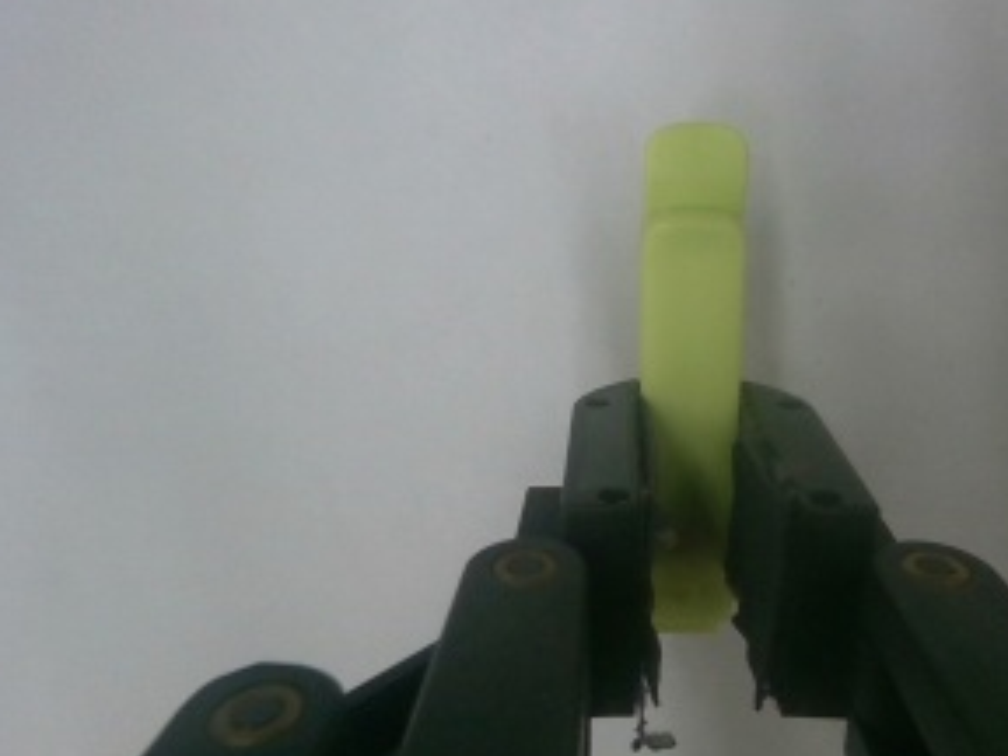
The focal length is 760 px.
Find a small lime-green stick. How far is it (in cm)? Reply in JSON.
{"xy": [698, 152], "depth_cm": 8.3}
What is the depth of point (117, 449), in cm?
12.7
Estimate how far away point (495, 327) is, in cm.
12.5
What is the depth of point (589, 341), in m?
0.125
